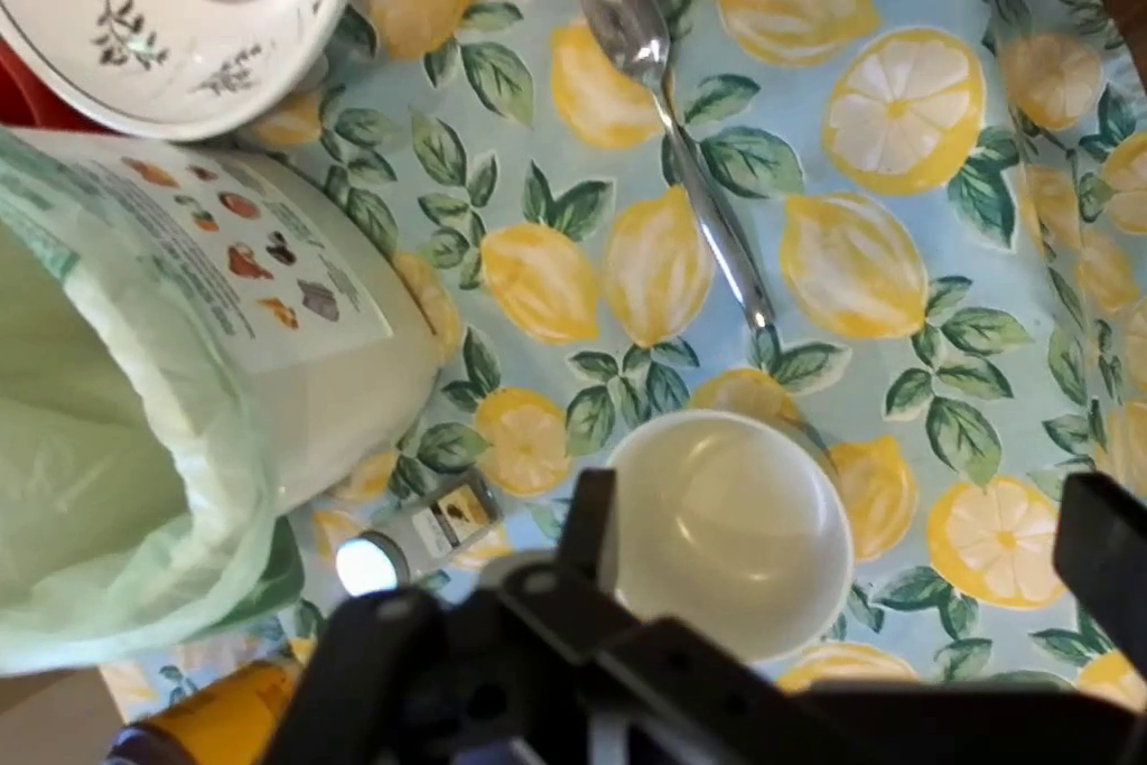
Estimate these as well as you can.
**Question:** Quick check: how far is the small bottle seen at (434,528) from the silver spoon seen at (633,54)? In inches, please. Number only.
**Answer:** 11.8

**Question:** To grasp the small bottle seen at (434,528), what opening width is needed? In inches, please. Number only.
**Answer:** 1.7

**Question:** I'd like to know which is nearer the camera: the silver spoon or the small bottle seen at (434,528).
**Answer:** silver spoon

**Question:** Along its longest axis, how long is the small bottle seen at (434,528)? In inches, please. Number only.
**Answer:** 4.2

